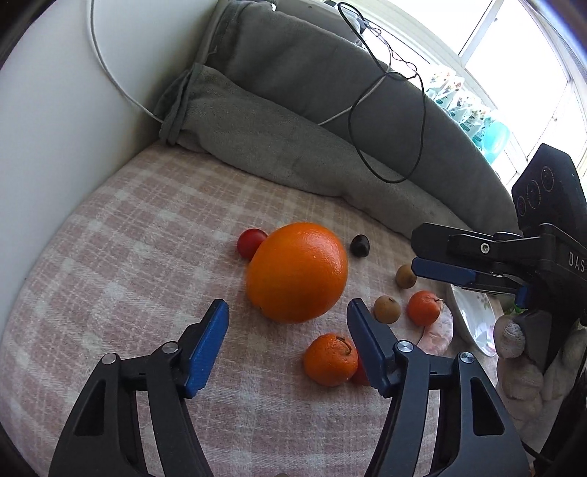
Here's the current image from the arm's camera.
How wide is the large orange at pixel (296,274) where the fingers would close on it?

About 2.5 in.

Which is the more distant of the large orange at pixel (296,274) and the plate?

The plate.

